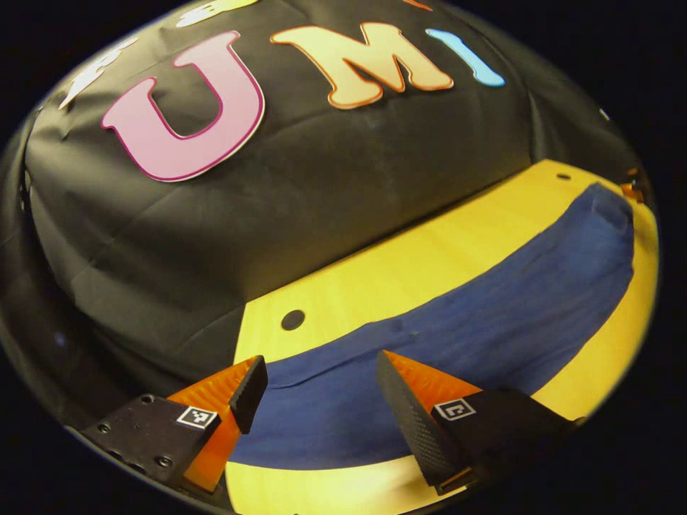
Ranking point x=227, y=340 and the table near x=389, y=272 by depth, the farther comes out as point x=227, y=340.
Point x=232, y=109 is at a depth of 0.279 m.
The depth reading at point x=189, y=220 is 0.380 m.
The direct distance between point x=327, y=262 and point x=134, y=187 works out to 0.473 m.
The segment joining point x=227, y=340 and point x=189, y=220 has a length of 0.405 m.
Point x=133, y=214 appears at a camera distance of 0.323 m.
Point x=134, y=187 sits 0.296 m from the camera.
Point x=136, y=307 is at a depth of 0.406 m.
